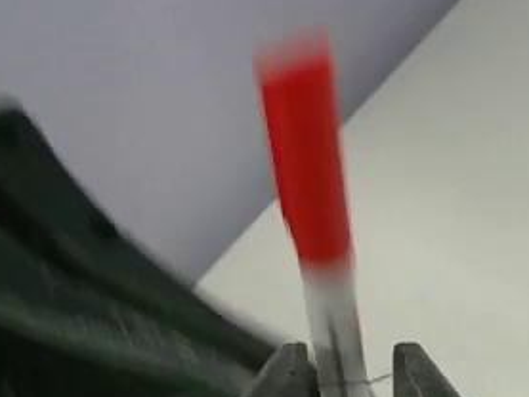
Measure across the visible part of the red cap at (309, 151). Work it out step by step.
Physical size: about 1.2 cm
Edge pixels: (273, 158), (339, 147)
Size in pixels = sqrt((339 - 273)^2 + (158 - 147)^2) = 67 px
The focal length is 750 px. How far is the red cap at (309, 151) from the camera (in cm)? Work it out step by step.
Depth = focal length * physical size / size in pixels = 750 * 1.2 / 67 = 13.4 cm
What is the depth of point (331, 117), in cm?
12.6
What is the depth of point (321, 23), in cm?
75.0
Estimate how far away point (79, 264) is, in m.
0.173
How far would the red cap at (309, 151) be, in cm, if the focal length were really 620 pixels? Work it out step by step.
Depth = focal length * physical size / size in pixels = 620 * 1.2 / 67 = 11.1 cm
